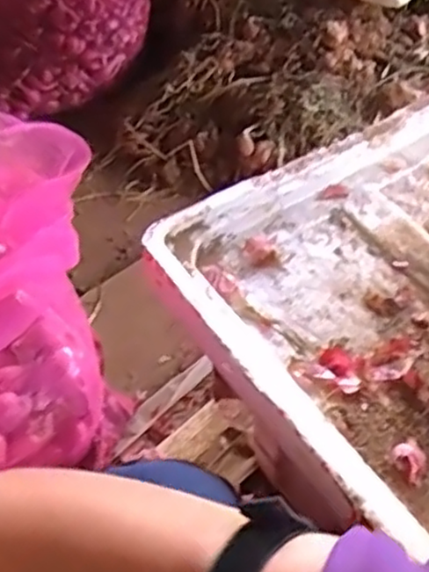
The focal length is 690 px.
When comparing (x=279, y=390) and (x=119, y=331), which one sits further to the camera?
(x=119, y=331)

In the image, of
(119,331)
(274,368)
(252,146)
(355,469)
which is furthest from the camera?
(252,146)

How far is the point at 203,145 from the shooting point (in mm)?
1197

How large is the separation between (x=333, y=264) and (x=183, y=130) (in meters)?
0.725

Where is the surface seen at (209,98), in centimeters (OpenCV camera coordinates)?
(-0.9, -34.2, 124.1)

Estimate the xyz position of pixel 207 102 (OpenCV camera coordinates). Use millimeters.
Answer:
(-13, -334, 1236)

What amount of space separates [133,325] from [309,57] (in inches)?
23.47

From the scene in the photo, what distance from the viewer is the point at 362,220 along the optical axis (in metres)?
0.617

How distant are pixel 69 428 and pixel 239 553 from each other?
0.843ft

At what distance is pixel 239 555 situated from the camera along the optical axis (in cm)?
28.2

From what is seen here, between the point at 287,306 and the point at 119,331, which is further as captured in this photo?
the point at 119,331

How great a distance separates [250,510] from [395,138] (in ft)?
1.553

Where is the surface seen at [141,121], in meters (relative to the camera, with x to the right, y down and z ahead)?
(-0.130, -0.297, 1.236)

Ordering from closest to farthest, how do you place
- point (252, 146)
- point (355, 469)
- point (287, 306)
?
point (355, 469) → point (287, 306) → point (252, 146)

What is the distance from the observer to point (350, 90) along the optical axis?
1.219 meters

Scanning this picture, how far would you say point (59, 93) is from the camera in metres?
1.282

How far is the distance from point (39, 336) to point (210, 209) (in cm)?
17.0

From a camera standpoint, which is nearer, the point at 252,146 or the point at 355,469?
the point at 355,469

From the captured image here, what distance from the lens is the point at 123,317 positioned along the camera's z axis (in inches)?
41.32

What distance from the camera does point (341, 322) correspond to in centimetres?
55.4

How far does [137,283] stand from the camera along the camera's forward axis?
1079 mm

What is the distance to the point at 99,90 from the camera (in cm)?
130.5

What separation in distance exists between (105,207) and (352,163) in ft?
2.124
